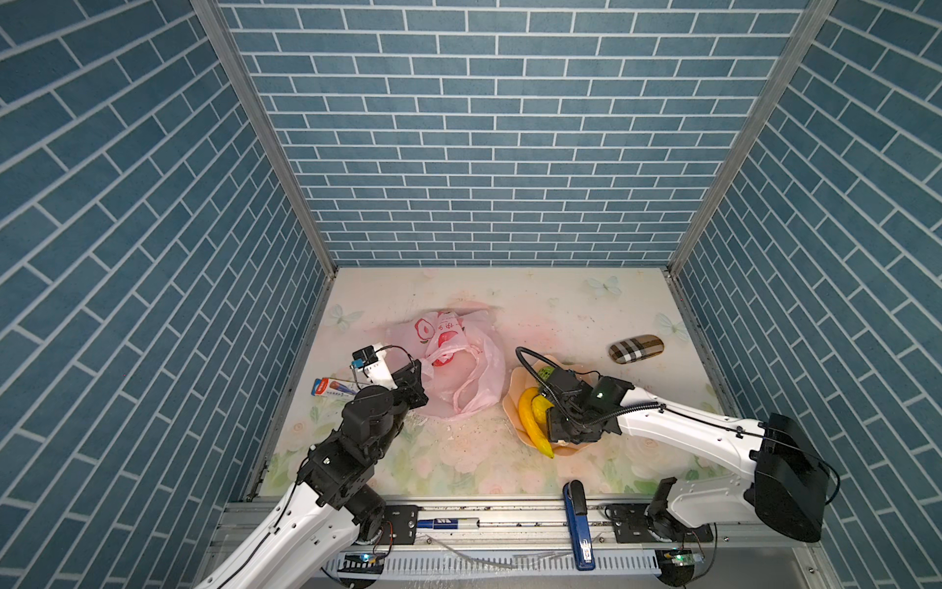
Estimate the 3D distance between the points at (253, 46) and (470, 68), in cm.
46.2
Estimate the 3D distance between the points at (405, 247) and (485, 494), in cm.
78.3
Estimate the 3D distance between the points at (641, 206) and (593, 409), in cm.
74.6
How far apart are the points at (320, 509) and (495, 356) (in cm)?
47.6
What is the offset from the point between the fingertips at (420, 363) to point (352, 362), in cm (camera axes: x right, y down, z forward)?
-9.2, -2.4, -12.7
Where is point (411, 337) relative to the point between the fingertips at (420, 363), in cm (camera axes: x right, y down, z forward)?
-5.5, -3.4, 17.6
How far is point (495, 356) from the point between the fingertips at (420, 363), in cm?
20.3
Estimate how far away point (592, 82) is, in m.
0.825
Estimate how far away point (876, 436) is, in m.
0.624
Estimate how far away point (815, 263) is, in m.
0.736
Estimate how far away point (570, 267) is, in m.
1.257
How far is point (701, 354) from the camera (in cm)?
105.1
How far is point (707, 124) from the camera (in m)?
0.903
